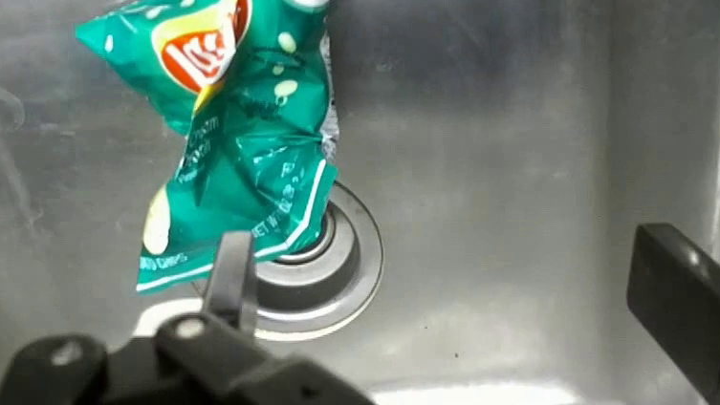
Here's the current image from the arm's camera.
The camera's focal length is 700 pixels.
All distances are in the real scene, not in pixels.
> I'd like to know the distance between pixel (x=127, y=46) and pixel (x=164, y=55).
21mm.
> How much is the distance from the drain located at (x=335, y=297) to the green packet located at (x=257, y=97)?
163mm.
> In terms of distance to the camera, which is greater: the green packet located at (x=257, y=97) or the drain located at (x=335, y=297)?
The drain.
